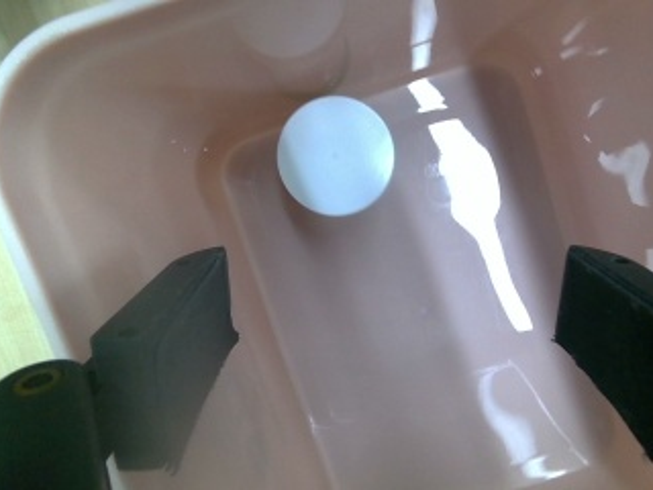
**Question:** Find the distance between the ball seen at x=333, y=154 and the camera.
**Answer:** approximately 15.1 centimetres

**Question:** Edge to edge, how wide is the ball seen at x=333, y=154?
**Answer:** approximately 3.9 centimetres

